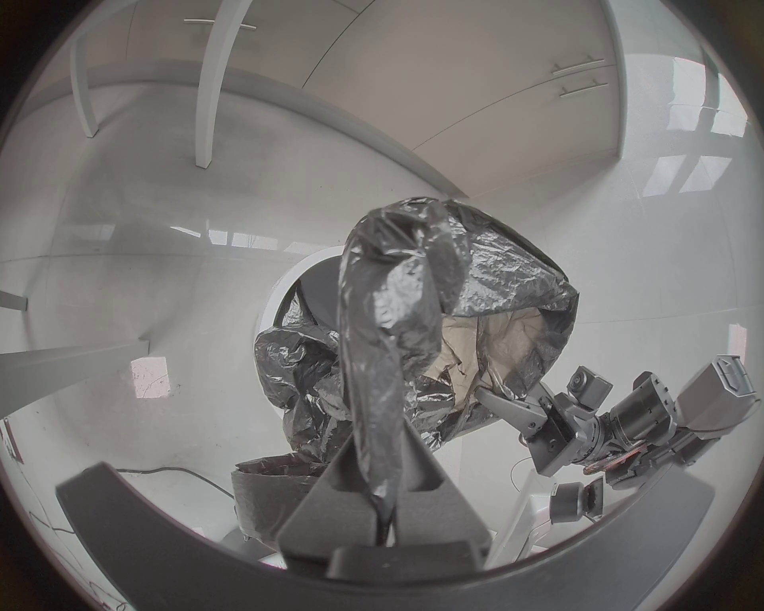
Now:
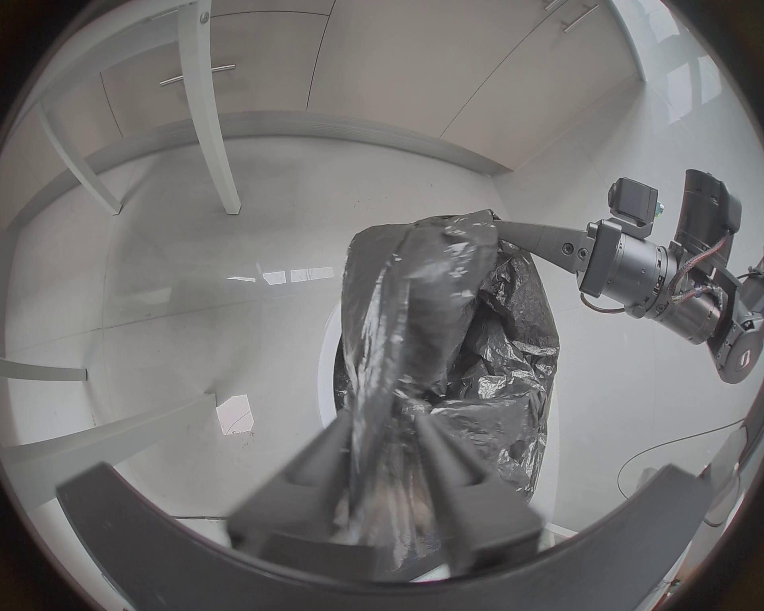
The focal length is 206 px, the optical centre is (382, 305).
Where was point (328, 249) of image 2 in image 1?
[280, 223]
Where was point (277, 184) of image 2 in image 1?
[250, 149]
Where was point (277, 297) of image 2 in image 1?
[218, 258]
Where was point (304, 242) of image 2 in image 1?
[260, 211]
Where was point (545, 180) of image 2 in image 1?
[493, 213]
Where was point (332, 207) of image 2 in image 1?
[294, 186]
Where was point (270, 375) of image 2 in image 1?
[203, 331]
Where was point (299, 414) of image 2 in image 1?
[224, 373]
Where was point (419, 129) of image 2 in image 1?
[396, 137]
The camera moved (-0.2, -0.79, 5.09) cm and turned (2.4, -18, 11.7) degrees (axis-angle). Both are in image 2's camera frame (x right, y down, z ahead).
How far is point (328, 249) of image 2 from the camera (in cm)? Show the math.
Match in image 1: (280, 223)
Lens distortion: too large to triangulate
Depth ≈ 41.4 cm
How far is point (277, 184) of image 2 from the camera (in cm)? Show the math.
Match in image 1: (250, 149)
Lens distortion: too large to triangulate
Depth ≈ 39.9 cm
